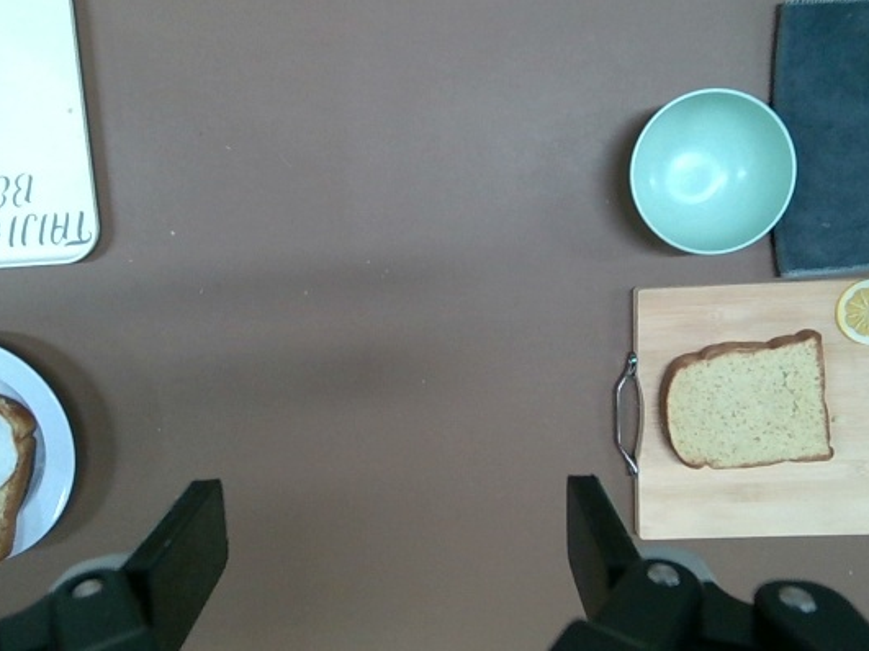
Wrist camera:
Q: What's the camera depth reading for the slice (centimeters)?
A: 54.7 centimeters
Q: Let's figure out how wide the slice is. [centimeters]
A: 14.2 centimeters
